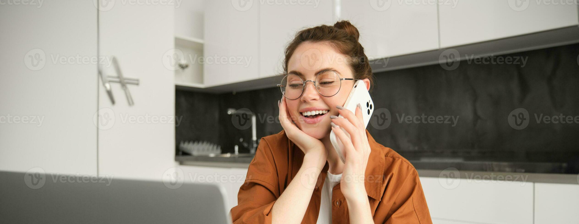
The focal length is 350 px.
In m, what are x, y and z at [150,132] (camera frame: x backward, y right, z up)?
(-2.41, -0.95, -0.14)

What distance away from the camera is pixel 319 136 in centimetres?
104

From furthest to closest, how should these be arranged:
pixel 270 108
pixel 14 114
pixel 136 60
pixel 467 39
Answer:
pixel 270 108, pixel 136 60, pixel 14 114, pixel 467 39

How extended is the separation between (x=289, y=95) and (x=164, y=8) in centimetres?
184

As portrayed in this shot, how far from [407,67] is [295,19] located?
30.5 inches

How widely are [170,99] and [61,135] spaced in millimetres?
710

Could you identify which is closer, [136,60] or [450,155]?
[450,155]

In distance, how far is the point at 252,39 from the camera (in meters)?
2.51

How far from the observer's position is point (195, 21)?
307 centimetres

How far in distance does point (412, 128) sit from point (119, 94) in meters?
1.87

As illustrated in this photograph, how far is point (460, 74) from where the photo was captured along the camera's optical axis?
2016mm

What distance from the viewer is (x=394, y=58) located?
1.96 metres

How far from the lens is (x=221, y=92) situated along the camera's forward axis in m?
3.24

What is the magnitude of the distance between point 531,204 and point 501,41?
0.75 metres

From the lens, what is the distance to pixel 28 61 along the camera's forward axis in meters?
2.00

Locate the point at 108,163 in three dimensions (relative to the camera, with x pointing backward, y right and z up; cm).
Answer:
(-219, -112, -32)

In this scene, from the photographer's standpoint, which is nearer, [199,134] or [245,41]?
[245,41]

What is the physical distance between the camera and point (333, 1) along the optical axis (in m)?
2.12

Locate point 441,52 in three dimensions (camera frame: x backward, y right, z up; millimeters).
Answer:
(-1884, 815, 317)

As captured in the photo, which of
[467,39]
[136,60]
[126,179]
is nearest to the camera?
[126,179]

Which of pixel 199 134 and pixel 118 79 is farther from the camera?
pixel 199 134

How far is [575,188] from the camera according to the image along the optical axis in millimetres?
1247

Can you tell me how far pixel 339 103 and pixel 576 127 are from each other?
56.1 inches
